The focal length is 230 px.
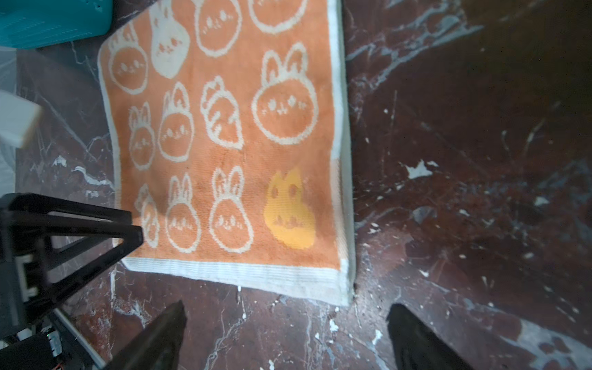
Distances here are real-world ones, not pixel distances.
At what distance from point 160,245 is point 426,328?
0.770ft

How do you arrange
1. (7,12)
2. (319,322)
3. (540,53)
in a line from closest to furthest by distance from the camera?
(540,53) → (319,322) → (7,12)

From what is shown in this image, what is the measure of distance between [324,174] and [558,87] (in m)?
0.113

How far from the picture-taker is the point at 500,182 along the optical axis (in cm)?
12.2

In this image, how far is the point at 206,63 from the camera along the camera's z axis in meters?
0.190

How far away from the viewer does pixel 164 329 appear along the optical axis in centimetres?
7.7

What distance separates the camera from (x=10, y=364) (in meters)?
0.300

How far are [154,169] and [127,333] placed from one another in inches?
8.06

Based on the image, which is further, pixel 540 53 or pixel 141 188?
pixel 141 188

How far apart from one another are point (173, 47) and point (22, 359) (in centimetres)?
46.1

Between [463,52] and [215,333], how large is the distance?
0.874ft

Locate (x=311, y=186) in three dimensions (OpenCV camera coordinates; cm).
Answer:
(0.9, 0.1, 15.2)

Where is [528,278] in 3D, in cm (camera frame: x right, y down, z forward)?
(11.2, 4.2, 11.9)

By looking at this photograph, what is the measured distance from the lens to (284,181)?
16.3cm

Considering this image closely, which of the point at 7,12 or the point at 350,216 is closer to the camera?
the point at 350,216

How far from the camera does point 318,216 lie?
14.7cm

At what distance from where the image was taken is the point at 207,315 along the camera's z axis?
216 millimetres

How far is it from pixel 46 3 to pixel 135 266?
25.7 cm

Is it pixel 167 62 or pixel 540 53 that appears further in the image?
pixel 167 62

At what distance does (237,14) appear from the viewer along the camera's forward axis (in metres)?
0.171

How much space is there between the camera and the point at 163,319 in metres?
0.080

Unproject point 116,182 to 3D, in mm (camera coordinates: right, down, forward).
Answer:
(-212, -3, 262)

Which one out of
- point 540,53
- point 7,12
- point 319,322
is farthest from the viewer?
point 7,12
